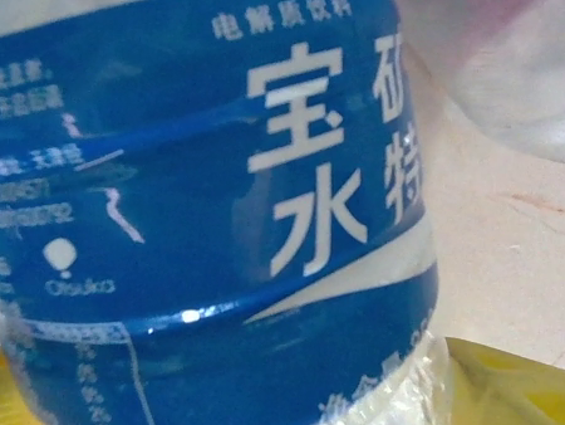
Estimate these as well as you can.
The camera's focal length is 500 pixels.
<question>From the camera, how far is the spot at [301, 298] in mm?</question>
<answer>Measured from the camera, the spot at [301, 298] is 63 millimetres away.</answer>
<question>Please report the distance between the lens and the spot at [430, 352]. Measure in mm.</question>
<answer>The spot at [430, 352] has a depth from the camera of 95 millimetres.</answer>
<question>Guess how far the spot at [519, 293] is from the lens. Measure in mm.</question>
<answer>The camera is separated from the spot at [519, 293] by 124 millimetres.</answer>
<question>Report the depth difference of the spot at [495, 162] with respect to the spot at [364, 196]. Measure in mm.</question>
<answer>Behind the spot at [364, 196], at a greater camera distance, sits the spot at [495, 162], by 47 millimetres.</answer>
